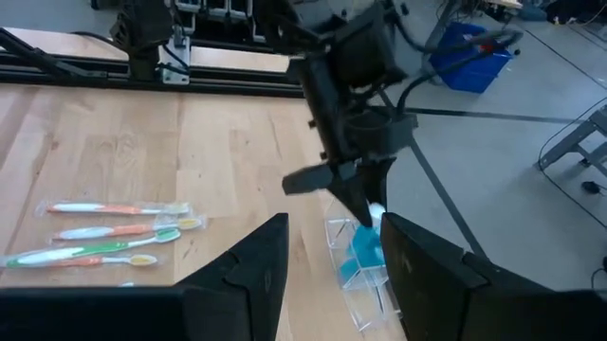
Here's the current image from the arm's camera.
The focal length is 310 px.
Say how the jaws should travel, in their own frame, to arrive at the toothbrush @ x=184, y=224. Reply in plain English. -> In the end effector's own frame, reaching the toothbrush @ x=184, y=224 takes a move of 7 inches left, 7 inches down and 12 inches forward.
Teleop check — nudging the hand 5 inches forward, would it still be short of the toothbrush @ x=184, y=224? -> Yes.
